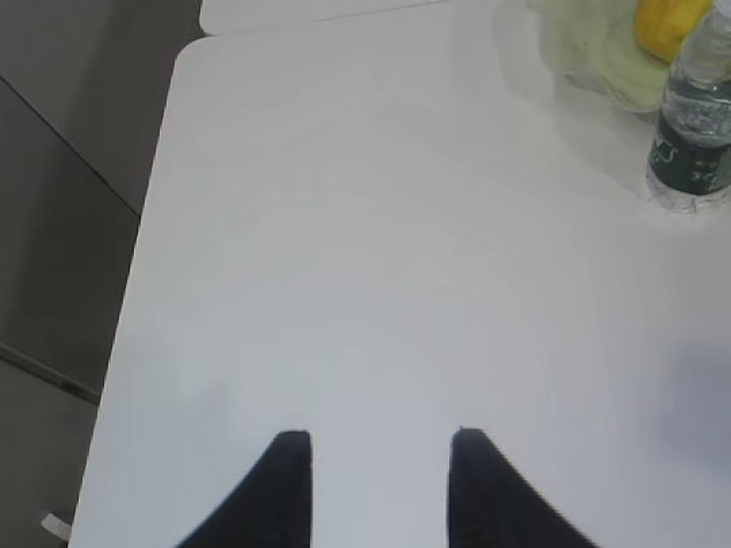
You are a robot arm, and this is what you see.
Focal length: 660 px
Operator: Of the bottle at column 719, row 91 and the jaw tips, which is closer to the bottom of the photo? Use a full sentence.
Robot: The jaw tips are closer to the bottom edge than the bottle at column 719, row 91.
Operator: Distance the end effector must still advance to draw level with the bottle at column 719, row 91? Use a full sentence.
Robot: The bottle at column 719, row 91 lies ahead of the gripper tips, along the gripper axis, by 301 millimeters.
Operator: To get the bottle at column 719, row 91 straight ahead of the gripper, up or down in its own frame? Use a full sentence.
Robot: For pointing at the bottle at column 719, row 91, the required vertical shift in the gripper's frame is up.
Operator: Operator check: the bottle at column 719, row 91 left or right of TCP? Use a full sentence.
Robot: To grasp the bottle at column 719, row 91, the jaws have to slide right.
